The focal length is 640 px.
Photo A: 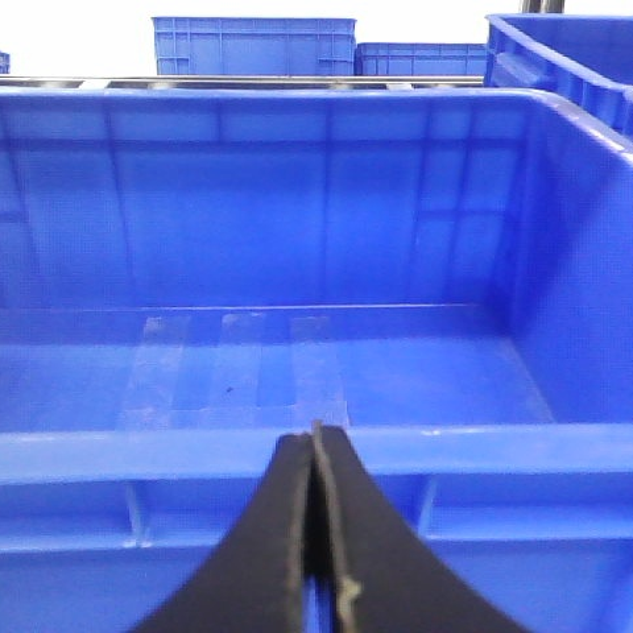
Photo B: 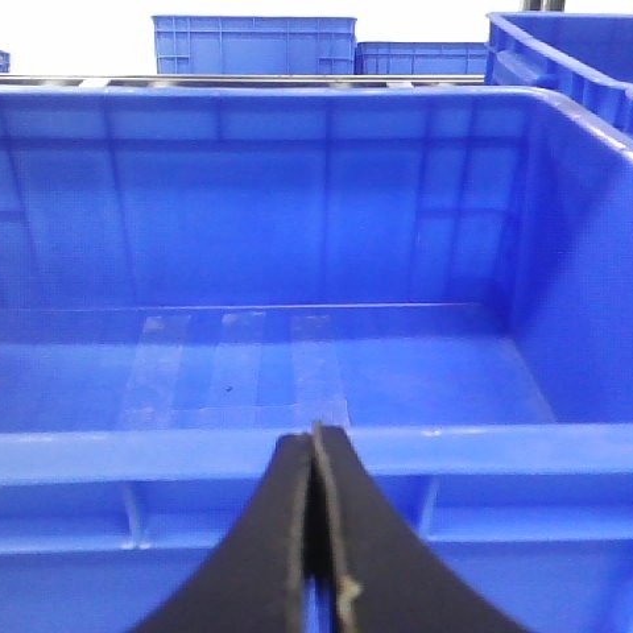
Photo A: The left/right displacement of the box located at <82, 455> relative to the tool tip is 5.2 centimeters to the left.
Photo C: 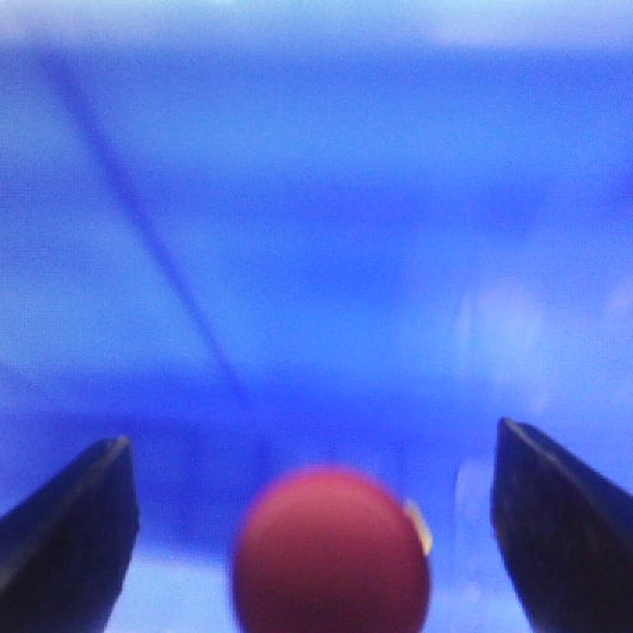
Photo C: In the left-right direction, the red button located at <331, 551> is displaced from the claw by 0.4 centimeters to the right.
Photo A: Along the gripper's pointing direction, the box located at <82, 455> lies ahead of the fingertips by 2.9 centimeters.
